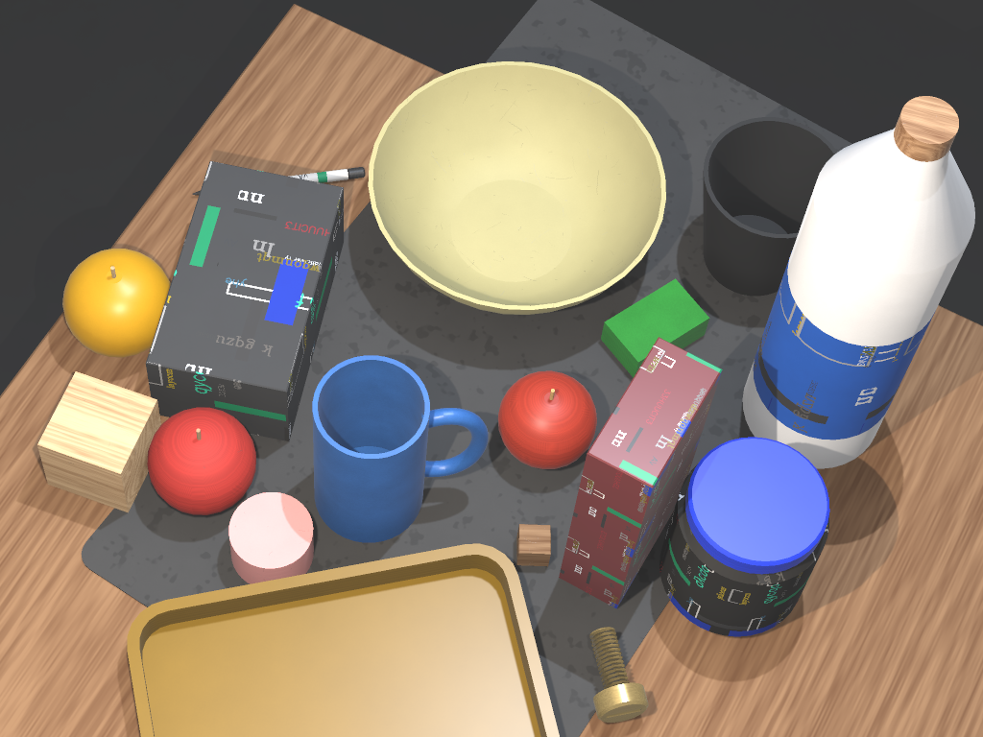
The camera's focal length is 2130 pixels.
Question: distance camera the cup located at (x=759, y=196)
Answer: ~1.40 metres

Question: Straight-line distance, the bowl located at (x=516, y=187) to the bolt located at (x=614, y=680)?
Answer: ~0.36 metres

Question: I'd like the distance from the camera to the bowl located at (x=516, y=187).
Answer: ~1.42 metres

